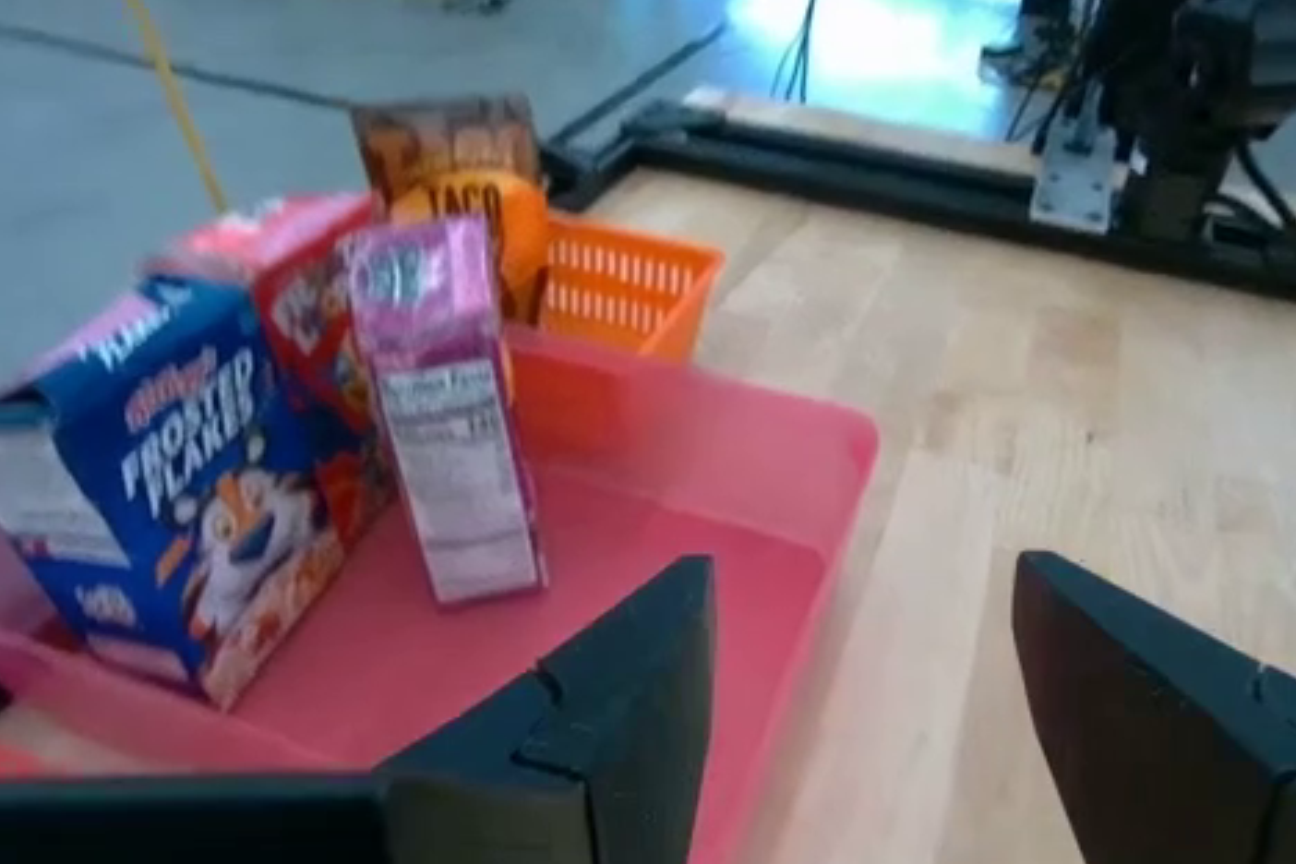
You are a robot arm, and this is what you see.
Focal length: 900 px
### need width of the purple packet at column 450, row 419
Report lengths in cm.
3.7 centimetres

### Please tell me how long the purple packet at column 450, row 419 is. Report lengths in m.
0.131 metres

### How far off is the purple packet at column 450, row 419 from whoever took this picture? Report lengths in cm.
26.8 centimetres

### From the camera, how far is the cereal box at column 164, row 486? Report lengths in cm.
24.9 centimetres

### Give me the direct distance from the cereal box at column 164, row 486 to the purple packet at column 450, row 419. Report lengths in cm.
7.8 centimetres

